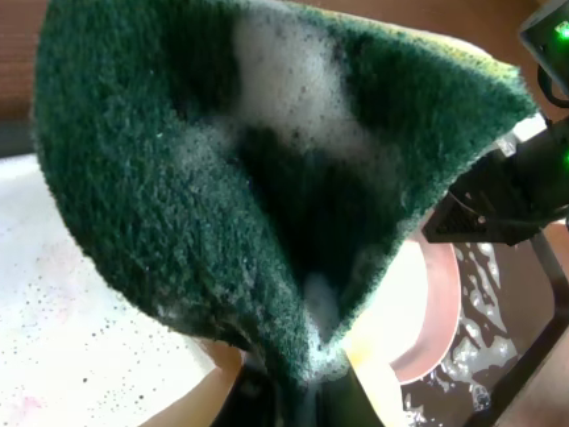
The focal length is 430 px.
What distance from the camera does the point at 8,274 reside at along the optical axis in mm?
217

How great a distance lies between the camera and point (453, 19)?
0.601 m

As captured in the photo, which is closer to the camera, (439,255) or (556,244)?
(439,255)

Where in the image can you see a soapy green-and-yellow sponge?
(246, 166)

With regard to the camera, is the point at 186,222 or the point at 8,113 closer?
the point at 186,222

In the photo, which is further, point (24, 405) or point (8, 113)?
point (8, 113)

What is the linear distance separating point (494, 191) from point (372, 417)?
28.3 centimetres

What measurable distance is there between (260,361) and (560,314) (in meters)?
0.497

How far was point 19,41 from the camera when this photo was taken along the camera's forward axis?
27.9 cm

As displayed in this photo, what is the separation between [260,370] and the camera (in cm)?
7.5

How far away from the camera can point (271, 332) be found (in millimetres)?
72

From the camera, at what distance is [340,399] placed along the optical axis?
0.065m

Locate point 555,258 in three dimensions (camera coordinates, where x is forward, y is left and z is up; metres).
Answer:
(0.488, -0.317, -0.053)

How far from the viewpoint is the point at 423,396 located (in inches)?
12.92

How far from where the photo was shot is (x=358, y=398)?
2.61 inches

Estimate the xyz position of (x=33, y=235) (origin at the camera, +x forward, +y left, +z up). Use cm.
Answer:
(22.8, 13.2, -1.1)

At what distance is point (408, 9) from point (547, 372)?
45.6 cm

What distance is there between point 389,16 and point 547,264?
13.78 inches
